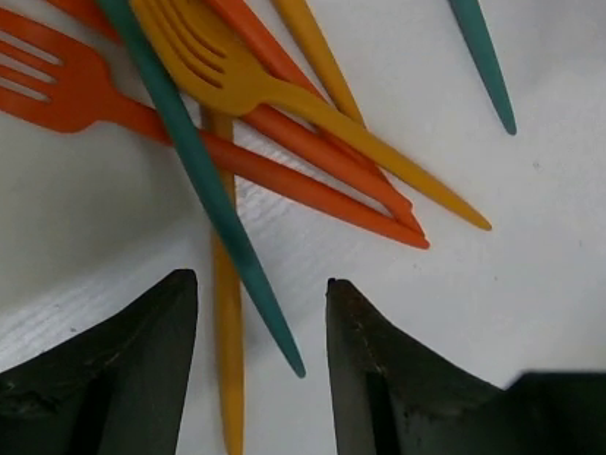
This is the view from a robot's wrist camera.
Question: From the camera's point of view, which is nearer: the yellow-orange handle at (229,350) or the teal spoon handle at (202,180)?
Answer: Looks like the teal spoon handle.

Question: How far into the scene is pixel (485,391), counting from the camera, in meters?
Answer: About 0.077 m.

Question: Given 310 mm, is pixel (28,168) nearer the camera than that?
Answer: Yes

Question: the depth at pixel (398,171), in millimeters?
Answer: It's 199 mm away.

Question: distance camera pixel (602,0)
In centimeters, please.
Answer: Estimated at 24.4 cm.

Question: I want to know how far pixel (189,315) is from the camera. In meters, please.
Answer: Its depth is about 0.141 m.

